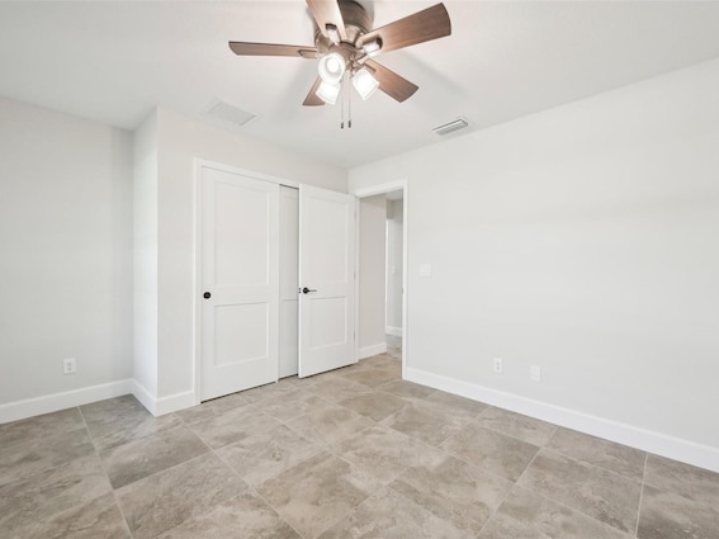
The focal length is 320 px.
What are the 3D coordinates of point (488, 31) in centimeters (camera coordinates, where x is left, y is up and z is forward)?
(-71, 131, 174)

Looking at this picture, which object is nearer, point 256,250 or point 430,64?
point 430,64

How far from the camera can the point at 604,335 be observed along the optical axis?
2.28m

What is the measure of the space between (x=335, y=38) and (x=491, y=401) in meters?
2.94

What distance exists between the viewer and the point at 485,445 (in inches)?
85.9

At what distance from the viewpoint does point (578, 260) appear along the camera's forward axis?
239 cm

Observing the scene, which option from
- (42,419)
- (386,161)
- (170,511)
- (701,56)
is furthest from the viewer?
(386,161)

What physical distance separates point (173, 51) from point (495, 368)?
3.35m

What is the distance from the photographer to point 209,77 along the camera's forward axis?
88.8 inches

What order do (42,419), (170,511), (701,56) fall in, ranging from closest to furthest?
1. (170,511)
2. (701,56)
3. (42,419)

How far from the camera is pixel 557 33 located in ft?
5.75

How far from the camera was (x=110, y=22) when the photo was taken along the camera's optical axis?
176cm

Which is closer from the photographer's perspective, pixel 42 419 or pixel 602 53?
pixel 602 53

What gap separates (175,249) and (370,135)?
2043 mm

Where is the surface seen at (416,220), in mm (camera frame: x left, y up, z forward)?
(-617, 533, 3420)

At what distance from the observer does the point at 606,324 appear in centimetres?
227

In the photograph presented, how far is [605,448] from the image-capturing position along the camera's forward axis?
213 centimetres

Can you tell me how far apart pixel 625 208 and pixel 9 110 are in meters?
4.68

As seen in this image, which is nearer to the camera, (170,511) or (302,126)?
(170,511)

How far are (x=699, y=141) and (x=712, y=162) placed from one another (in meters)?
0.16

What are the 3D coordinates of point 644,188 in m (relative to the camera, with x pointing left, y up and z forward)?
(-1.94, 0.55, 2.13)

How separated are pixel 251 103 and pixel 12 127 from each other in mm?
1886

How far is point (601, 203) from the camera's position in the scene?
2293mm
